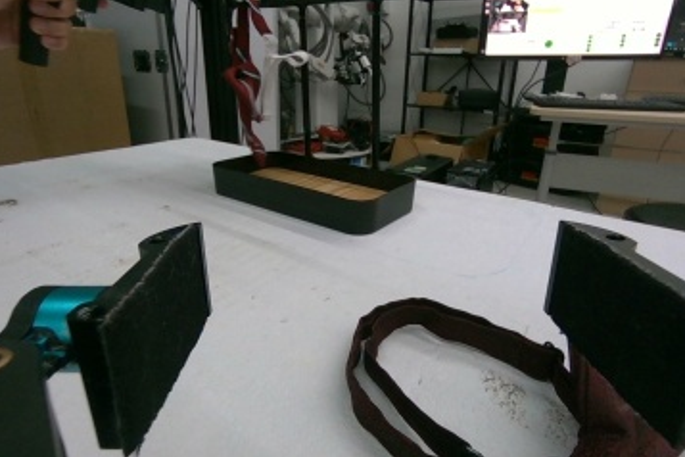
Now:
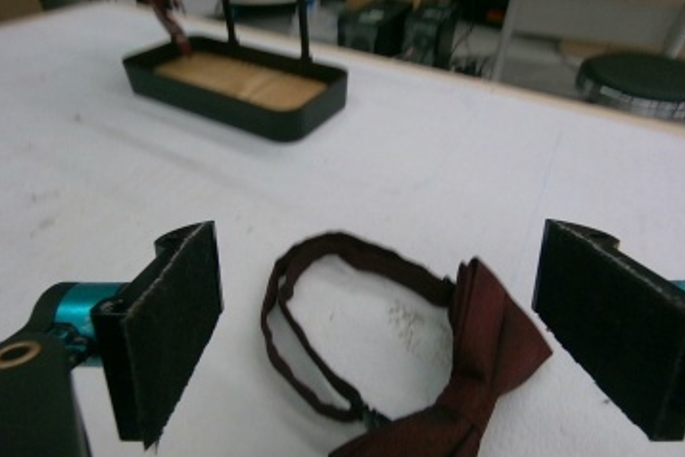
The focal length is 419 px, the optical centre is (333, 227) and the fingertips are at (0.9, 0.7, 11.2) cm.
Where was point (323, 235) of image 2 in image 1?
[406, 299]
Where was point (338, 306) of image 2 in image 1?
[427, 371]
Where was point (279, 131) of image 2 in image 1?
[351, 224]
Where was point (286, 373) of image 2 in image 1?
[378, 426]
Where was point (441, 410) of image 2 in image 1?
out of view
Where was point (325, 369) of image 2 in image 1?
[425, 420]
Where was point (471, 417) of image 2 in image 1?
out of view
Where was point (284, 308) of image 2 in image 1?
[371, 362]
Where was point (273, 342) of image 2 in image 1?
[364, 392]
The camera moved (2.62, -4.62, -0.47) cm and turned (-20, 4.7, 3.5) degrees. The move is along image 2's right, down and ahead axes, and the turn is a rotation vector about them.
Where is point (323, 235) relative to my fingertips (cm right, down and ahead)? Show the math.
Same point in image 1: (406, 299)
Lens distortion: small
Without the rotation = (406, 299) rotated by (20, -4.7, -3.5) degrees = (371, 148)
Shift in y = 148 - 235 = -87 px
Pixels from centre = 148 - 227 = -79 px
Depth = (focal length * move down - pixels from centre * move ahead) / shift = (419 * (-4.62) - (-79) * (-0.47)) / (-87) = (-1935.78 - 37.13) / (-87) = -1972.91 / (-87) = 22.7 cm
Right of the camera = (x - centre x) * depth / focal length = (323 - 333) * 22.7 / 419 = -0.5 cm
Down from the camera = (y - centre y) * depth / focal length = (235 - 227) * 22.7 / 419 = 0.4 cm
Offset = (right, down, depth) - fingertips = (-0.5, 0.4, 22.7) - (0.9, 0.7, 11.2) = (-1.4, -0.3, 11.5) cm
Is that point where the fingertips would close? no
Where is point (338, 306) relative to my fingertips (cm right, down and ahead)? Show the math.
Same point in image 1: (427, 371)
Lens distortion: small
Without the rotation = (427, 371) rotated by (20, -4.7, -3.5) degrees = (391, 214)
Shift in y = 214 - 306 = -92 px
Pixels from centre = 214 - 227 = -13 px
Depth = (focal length * move down - pixels from centre * move ahead) / shift = (419 * (-4.62) - (-13) * (-0.47)) / (-92) = (-1935.78 - 6.11) / (-92) = -1941.89 / (-92) = 21.1 cm
Right of the camera = (x - centre x) * depth / focal length = (338 - 333) * 21.1 / 419 = 0.3 cm
Down from the camera = (y - centre y) * depth / focal length = (306 - 227) * 21.1 / 419 = 4.0 cm
Offset = (right, down, depth) - fingertips = (0.3, 4.0, 21.1) - (0.9, 0.7, 11.2) = (-0.6, 3.3, 9.9) cm
Is that point where the fingertips would close? no
